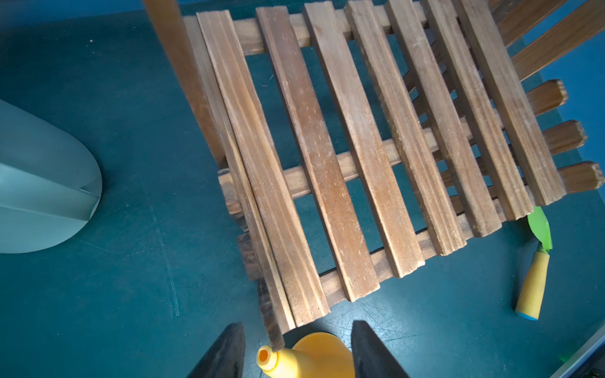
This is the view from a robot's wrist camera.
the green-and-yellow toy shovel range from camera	33.2 cm
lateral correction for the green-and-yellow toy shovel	right
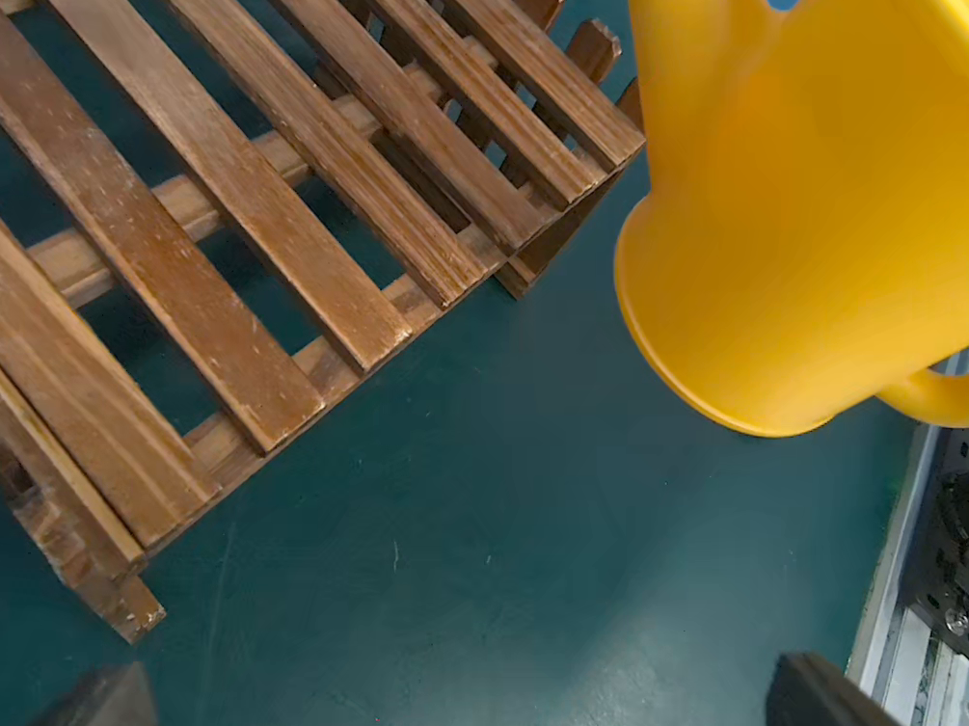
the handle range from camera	20.5 cm
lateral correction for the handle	right
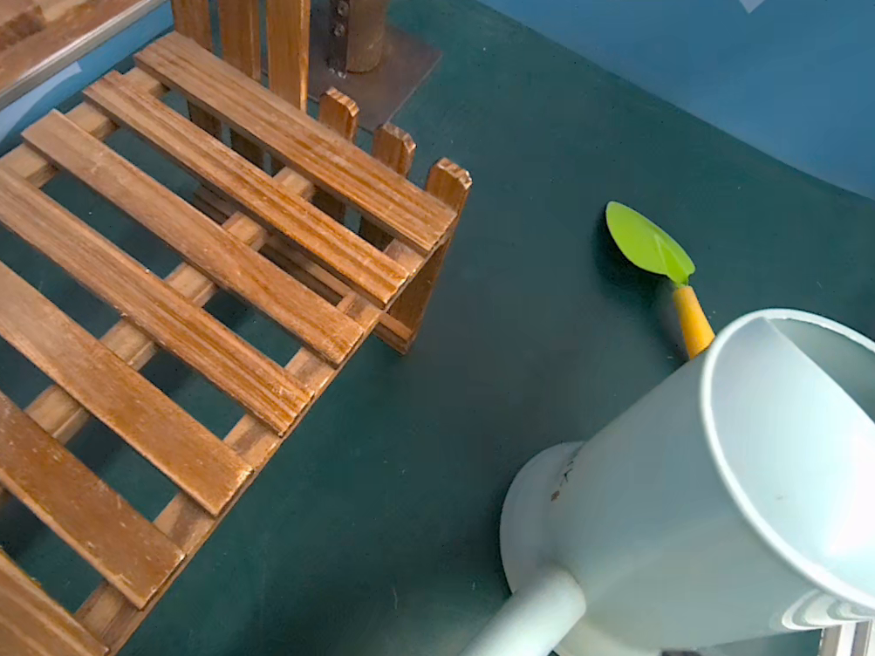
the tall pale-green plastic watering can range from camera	25.6 cm
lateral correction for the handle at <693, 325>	right
